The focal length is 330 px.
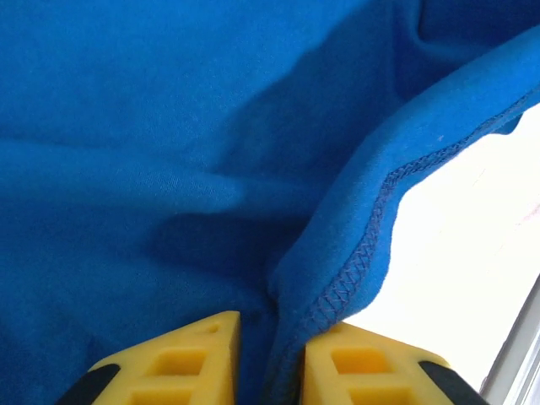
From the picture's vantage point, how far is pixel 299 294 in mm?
76

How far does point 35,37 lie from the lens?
3.10 inches

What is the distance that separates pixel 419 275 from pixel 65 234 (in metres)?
0.14

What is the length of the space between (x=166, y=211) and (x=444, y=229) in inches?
5.23

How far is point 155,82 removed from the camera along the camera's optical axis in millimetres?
93

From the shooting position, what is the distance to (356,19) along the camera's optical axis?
127 millimetres

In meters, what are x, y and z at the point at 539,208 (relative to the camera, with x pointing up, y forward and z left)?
(-0.003, 0.204, -0.171)

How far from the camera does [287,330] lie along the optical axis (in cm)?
7.5

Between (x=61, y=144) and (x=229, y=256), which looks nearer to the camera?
(x=61, y=144)

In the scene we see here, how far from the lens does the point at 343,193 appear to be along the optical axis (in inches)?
3.07

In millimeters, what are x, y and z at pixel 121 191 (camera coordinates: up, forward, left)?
(3, 86, 37)

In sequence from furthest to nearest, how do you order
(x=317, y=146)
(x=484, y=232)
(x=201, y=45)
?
(x=484, y=232)
(x=317, y=146)
(x=201, y=45)

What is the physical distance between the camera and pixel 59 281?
8.2cm

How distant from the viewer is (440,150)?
85mm

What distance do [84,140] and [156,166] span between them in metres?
0.02

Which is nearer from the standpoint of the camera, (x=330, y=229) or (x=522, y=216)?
(x=330, y=229)

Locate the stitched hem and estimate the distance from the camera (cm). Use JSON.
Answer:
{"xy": [371, 229], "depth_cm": 7.6}

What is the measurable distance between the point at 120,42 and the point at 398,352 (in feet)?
0.33
